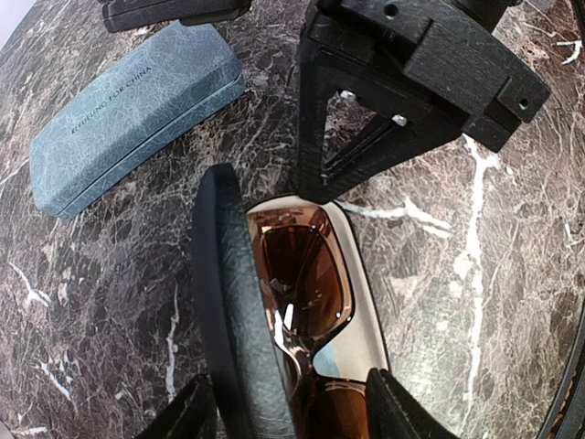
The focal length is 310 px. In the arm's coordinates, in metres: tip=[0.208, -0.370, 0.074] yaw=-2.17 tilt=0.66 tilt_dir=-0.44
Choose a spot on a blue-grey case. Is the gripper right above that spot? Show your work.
Blue-grey case: at (181, 75)
Where the gripper would land: (292, 386)
Error right in the image ≈ -0.063 m
Error up in the image ≈ 0.149 m
Image right, in the arm's axes = (cos(yaw), sin(yaw)) = (cos(-2.17), sin(-2.17)) = (-0.564, -0.826)
Image up, in the arm's axes = (-sin(yaw), cos(yaw)) = (0.826, -0.564)
Move = error right × image right + error up × image up = -0.063 × (-0.564, -0.826) + 0.149 × (0.826, -0.564) = (0.159, -0.032) m
Goal = tip + move = (0.208, -0.370) + (0.159, -0.032) = (0.367, -0.402) m
Distance to move = √(0.159² + (-0.032)²) = 0.162 m
Lined up (within 0.02 m)? 0.162 ≥ 0.02, so no
